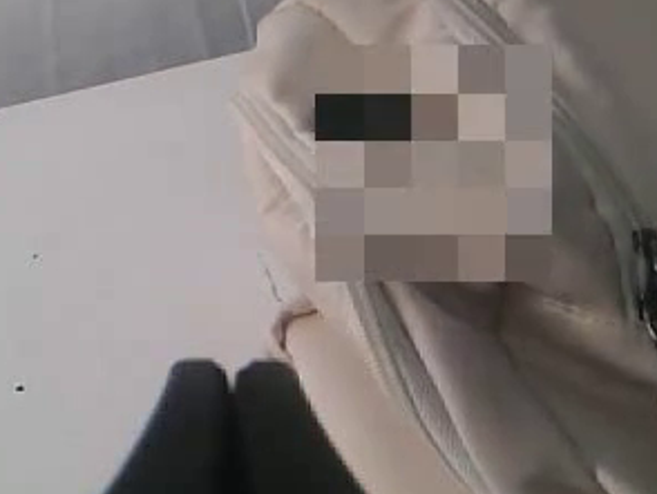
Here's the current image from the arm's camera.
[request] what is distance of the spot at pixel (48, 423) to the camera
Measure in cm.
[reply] 50.0
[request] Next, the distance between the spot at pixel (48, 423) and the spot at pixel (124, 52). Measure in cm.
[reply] 38.9
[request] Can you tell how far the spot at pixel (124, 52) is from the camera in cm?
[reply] 81.4
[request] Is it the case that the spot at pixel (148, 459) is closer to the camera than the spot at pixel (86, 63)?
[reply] yes
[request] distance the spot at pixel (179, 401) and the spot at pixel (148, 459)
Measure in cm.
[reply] 1.2
